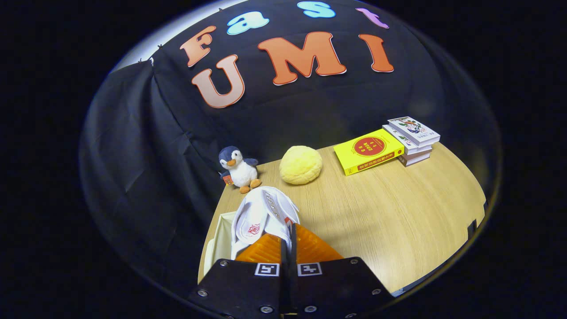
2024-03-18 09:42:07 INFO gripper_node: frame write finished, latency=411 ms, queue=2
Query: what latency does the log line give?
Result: 411 ms
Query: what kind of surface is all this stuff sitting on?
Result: a light wooden table
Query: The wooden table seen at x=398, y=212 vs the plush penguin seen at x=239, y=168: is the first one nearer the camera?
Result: Yes
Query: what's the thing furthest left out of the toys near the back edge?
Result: a toy penguin
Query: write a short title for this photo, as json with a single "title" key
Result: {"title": "Toys and Books in Front of a Fast UMI Sign"}
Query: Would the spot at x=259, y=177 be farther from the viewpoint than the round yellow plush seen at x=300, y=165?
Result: Yes
